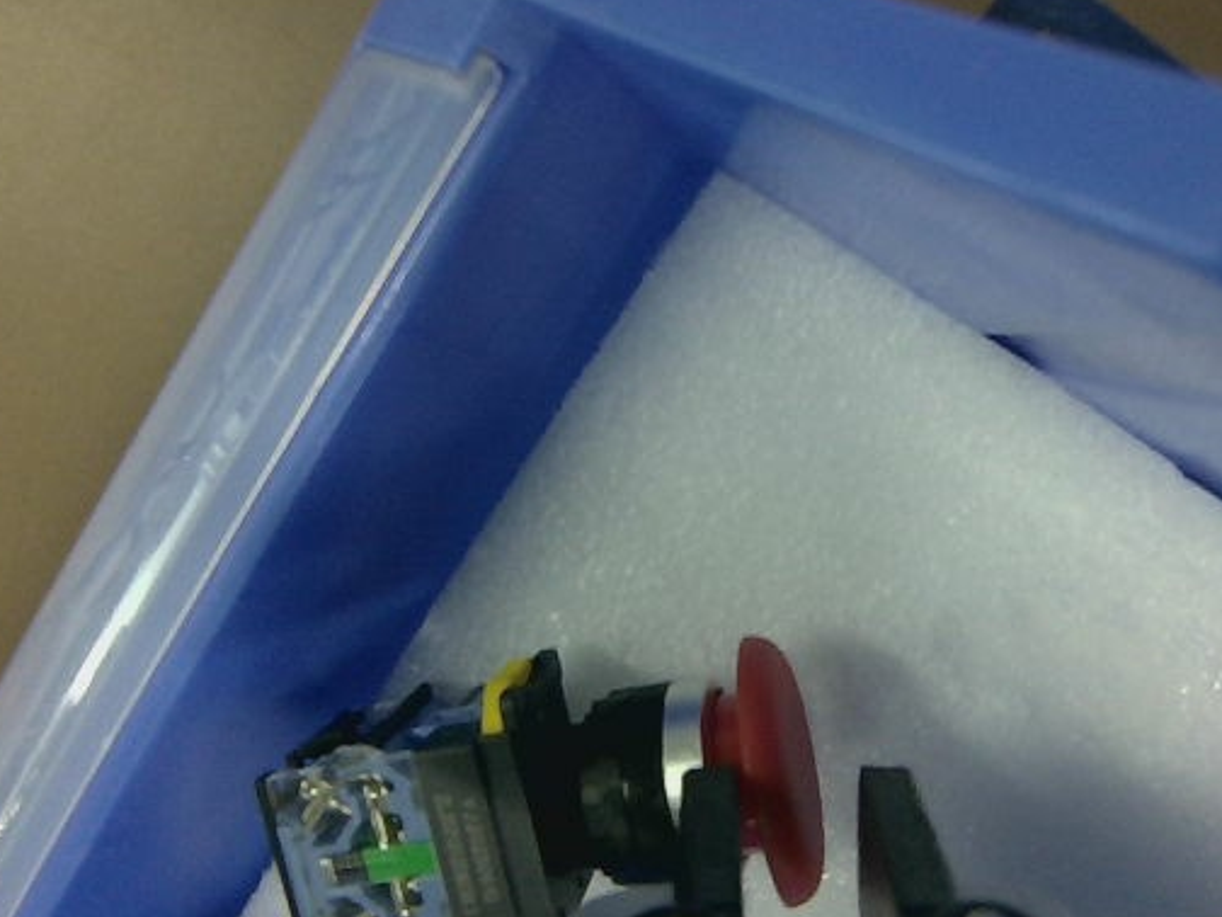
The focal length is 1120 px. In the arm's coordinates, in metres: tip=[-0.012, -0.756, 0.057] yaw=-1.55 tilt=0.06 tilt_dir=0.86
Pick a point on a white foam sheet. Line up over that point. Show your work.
White foam sheet: at (1162, 726)
Spot straight below the gripper: (794, 841)
Offset right in the image ≈ 0.060 m
Offset up in the image ≈ 0.007 m
Image right, in the arm's axes = (cos(yaw), sin(yaw)) = (cos(-1.55), sin(-1.55)) = (0.021, -1.000)
Image up, in the arm's axes = (-sin(yaw), cos(yaw)) = (1.000, 0.021)
Move = offset right * image right + offset up * image up = 0.060 * (0.021, -1.000) + 0.007 * (1.000, 0.021) = (0.008, -0.060) m
Target = tip + move = (-0.012, -0.756) + (0.008, -0.060) = (-0.004, -0.816) m
Distance to move = sqrt(0.008^2 + (-0.060)^2) = 0.061 m
Lined up before the move (within 0.02 m)? 0.061 >= 0.02, so no
